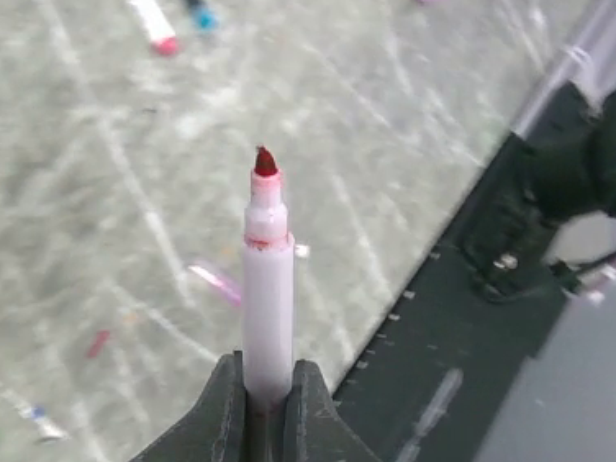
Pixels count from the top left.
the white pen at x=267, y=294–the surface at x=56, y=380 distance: 26 centimetres
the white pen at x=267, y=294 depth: 11 centimetres
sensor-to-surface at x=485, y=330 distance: 46 centimetres
